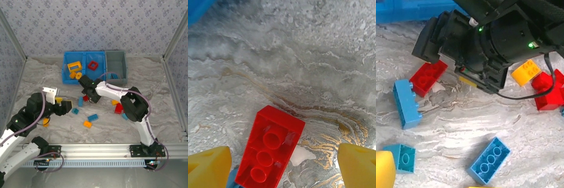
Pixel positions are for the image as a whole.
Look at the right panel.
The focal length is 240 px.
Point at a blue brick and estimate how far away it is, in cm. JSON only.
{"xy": [489, 159], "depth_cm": 35.0}
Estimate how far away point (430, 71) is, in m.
0.376
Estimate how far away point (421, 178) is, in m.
0.315
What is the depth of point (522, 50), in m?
0.224
